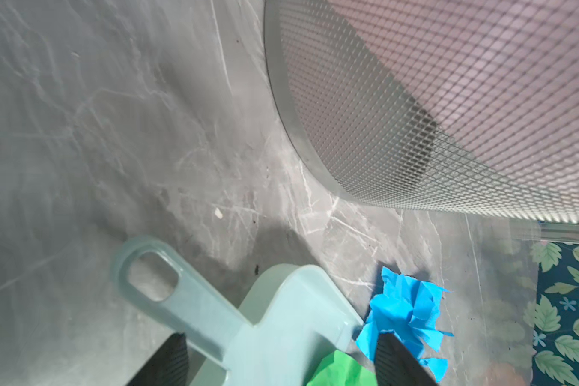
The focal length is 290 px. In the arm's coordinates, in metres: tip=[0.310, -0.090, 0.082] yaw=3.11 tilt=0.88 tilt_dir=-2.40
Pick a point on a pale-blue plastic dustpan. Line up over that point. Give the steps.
Pale-blue plastic dustpan: at (268, 375)
Going straight down, the gripper lands at: (213, 316)
Error right in the picture ≈ 0.051 m
Error up in the picture ≈ -0.048 m
Picture right, in the arm's axes = (cos(yaw), sin(yaw)) = (cos(3.11), sin(3.11)) = (-1.000, 0.032)
Picture up, in the arm's axes = (-sin(yaw), cos(yaw)) = (-0.032, -1.000)
Move = error right × picture right + error up × picture up = 0.051 × (-1.000, 0.032) + (-0.048) × (-0.032, -1.000) = (-0.049, 0.050) m
New position = tip + move = (0.310, -0.090) + (-0.049, 0.050) = (0.261, -0.040) m
Length of the move = √((-0.049)² + 0.050²) = 0.070 m
Lined up before the move (within 0.02 m)? 0.070 ≥ 0.02, so no
